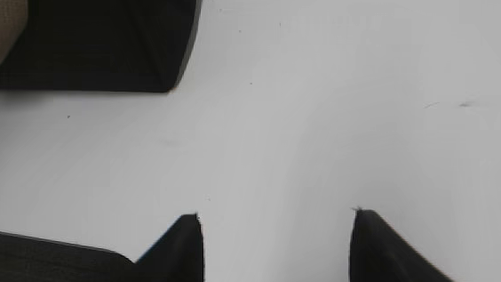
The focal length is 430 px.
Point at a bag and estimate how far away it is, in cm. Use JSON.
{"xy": [103, 21], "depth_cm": 30.0}
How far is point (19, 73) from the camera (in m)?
0.338
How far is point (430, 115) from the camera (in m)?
0.346
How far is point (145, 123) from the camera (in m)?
0.351
